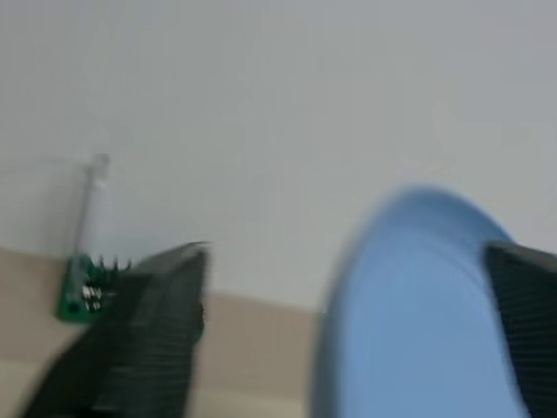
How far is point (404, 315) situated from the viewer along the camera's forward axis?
7.03 inches

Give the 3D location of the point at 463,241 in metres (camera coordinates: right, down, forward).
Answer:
(0.084, 0.015, 0.221)

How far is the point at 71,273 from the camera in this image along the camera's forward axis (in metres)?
0.554

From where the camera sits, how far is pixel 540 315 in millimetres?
80

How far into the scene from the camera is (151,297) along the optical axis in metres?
0.075

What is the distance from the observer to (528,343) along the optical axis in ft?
0.273

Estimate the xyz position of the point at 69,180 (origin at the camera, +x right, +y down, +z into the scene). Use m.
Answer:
(-0.238, -0.033, 0.575)

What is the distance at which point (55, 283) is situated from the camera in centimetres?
55.4

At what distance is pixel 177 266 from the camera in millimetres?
86

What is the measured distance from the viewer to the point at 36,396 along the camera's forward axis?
0.067m

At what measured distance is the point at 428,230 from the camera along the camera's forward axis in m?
0.212
